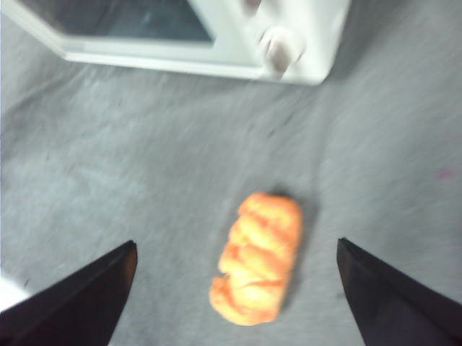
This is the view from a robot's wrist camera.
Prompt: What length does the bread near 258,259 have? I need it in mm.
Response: 106 mm

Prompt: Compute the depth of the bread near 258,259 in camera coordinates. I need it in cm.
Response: 25.1 cm

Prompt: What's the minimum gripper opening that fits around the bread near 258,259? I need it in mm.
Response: 59 mm

